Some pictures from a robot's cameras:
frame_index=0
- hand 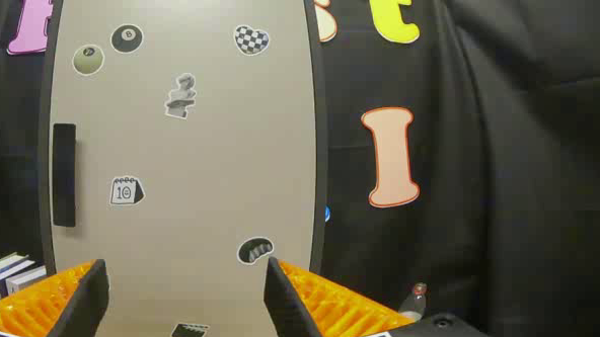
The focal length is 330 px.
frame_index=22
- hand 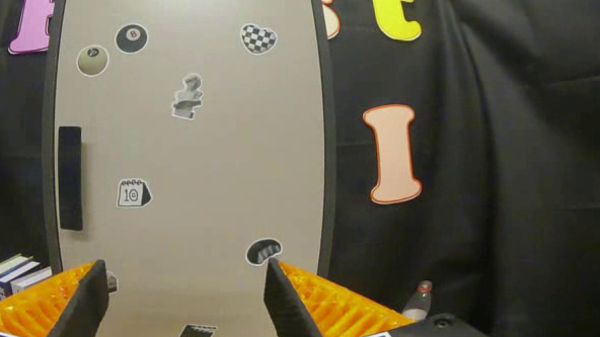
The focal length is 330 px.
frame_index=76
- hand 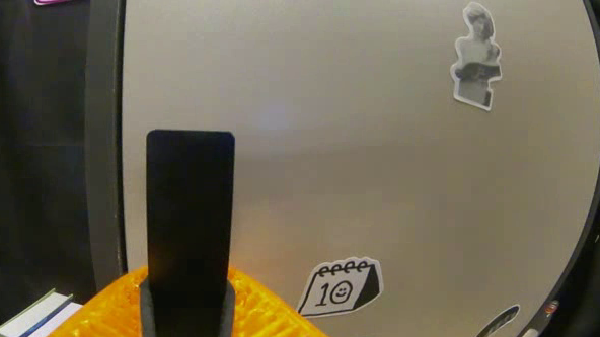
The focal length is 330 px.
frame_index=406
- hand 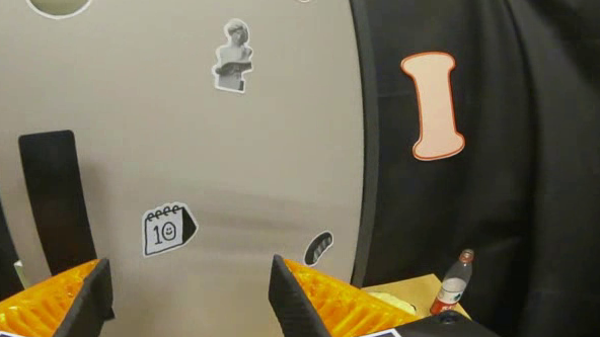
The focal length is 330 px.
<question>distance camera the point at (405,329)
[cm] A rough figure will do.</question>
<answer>about 9 cm</answer>
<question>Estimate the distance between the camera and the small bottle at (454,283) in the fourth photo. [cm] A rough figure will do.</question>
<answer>about 59 cm</answer>
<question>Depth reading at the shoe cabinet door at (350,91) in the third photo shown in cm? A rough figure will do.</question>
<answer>about 15 cm</answer>
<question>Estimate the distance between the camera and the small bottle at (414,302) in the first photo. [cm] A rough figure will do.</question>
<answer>about 63 cm</answer>
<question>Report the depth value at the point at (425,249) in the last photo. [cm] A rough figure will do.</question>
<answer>about 90 cm</answer>
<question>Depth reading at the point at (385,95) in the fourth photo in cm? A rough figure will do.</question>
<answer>about 81 cm</answer>
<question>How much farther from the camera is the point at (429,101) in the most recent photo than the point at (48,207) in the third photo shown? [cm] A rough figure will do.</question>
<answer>42 cm</answer>
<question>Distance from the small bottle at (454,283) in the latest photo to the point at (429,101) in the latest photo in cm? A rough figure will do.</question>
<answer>about 51 cm</answer>
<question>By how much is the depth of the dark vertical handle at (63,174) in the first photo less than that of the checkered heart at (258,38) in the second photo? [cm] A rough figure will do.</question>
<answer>7 cm</answer>
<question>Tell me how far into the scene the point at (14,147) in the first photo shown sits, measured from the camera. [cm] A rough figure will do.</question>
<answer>about 70 cm</answer>
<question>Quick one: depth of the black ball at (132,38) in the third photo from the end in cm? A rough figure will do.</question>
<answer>about 34 cm</answer>
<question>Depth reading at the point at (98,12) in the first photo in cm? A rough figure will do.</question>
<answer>about 33 cm</answer>
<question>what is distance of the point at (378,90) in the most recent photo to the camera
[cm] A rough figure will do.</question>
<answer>about 81 cm</answer>
